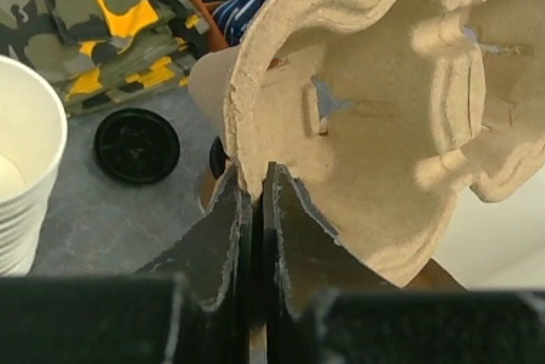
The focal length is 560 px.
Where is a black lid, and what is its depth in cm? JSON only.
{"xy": [136, 143], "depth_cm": 59.9}
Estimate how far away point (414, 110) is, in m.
0.185
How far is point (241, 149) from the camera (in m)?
0.119
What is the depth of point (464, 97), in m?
0.187
